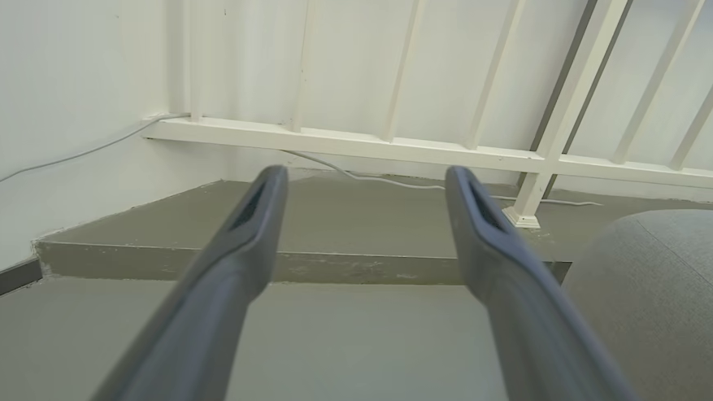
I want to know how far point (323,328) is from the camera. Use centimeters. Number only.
70.7
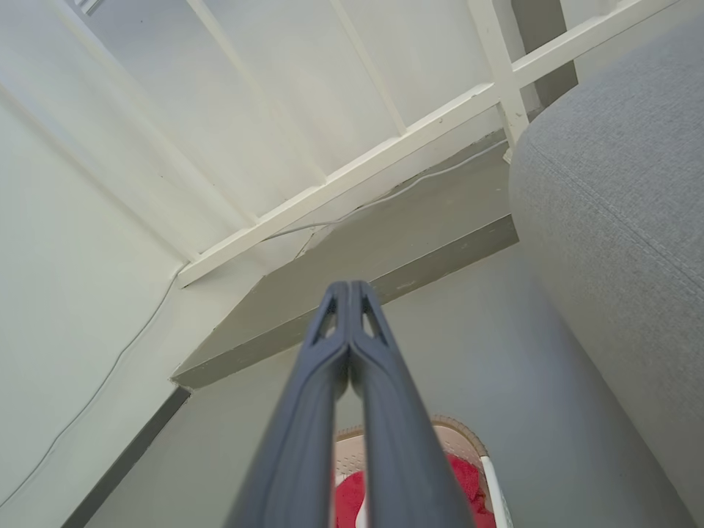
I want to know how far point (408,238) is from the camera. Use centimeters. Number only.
77.0
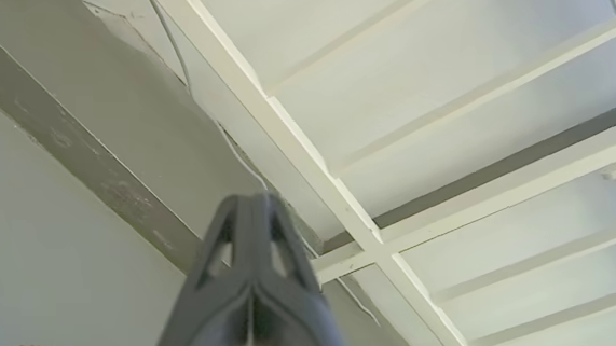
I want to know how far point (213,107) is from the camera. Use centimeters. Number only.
101.6
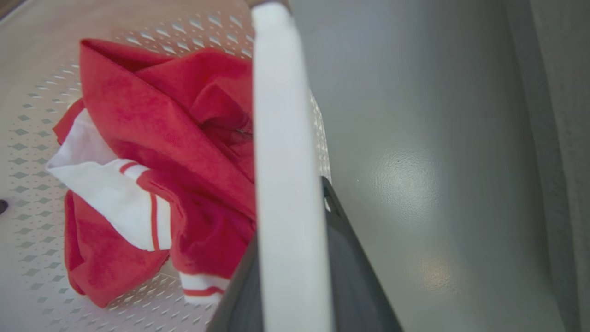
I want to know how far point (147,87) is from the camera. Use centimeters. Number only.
13.4
